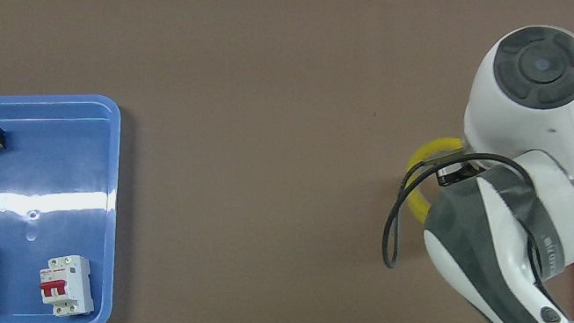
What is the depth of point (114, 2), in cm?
89.3
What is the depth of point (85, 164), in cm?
86.5
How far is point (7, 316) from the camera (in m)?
0.842
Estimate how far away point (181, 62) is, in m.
0.886
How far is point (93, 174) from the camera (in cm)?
86.1
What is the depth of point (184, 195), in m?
0.869
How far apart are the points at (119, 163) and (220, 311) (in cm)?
25.2
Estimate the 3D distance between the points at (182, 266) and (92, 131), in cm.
23.8
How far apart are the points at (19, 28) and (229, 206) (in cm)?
41.3
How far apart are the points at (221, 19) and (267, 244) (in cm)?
34.2
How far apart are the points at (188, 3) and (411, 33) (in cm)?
33.4
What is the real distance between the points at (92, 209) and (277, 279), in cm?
28.0
